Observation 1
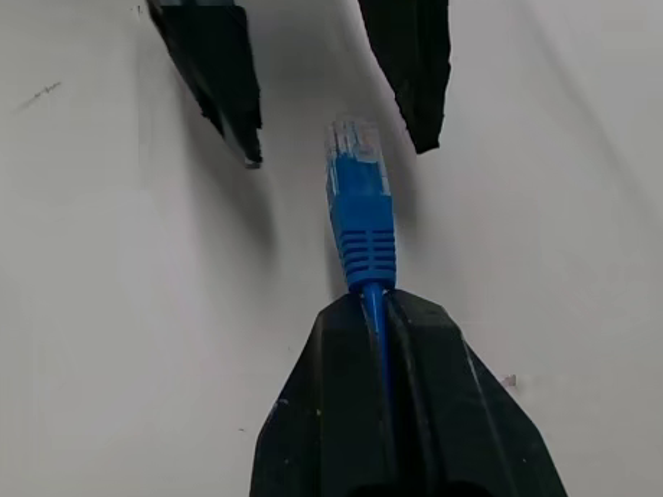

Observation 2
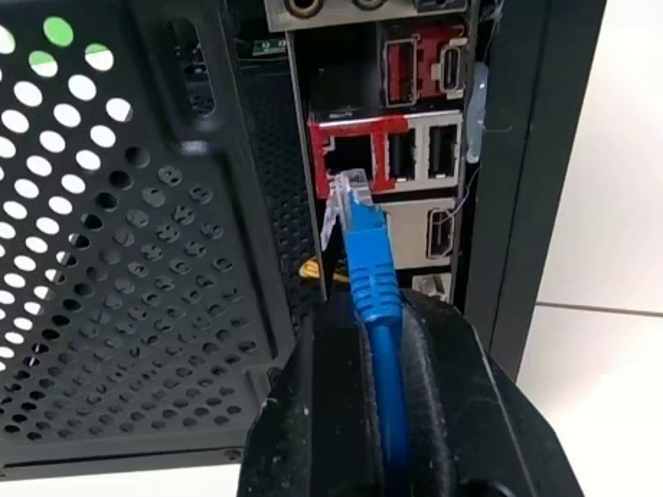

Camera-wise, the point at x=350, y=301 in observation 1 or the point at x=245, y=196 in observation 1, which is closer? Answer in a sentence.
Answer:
The point at x=350, y=301 in observation 1 is nearer.
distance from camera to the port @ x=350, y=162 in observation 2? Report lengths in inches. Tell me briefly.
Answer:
Somewhere near 4.8 in.
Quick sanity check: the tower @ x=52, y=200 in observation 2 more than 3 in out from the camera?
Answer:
yep
